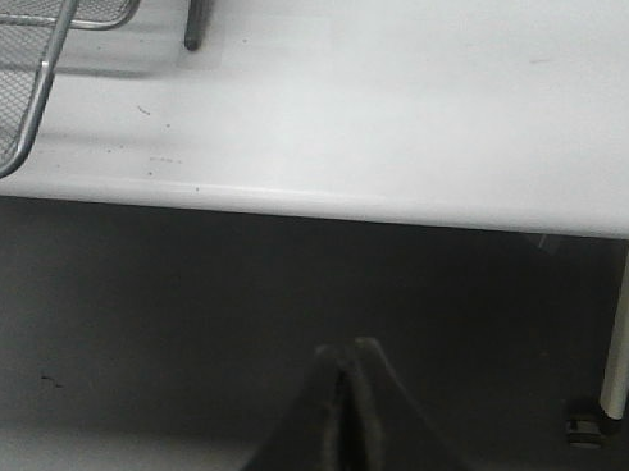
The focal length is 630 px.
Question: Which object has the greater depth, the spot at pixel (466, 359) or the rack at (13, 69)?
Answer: the spot at pixel (466, 359)

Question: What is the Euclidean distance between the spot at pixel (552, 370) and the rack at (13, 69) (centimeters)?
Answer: 92.5 centimetres

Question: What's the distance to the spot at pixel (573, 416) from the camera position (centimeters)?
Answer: 101.1 centimetres

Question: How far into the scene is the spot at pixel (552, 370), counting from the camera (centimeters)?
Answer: 105.3 centimetres

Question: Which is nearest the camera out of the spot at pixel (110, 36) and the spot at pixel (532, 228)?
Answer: the spot at pixel (532, 228)

